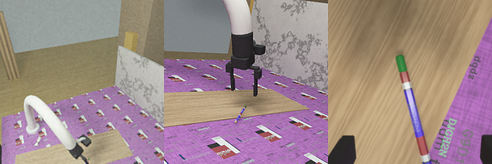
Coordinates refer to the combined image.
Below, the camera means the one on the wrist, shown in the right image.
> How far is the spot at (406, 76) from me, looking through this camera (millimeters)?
167
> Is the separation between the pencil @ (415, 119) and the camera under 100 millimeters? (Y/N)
N
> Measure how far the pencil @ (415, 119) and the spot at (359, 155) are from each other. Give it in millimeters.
54
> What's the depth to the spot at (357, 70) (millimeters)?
173
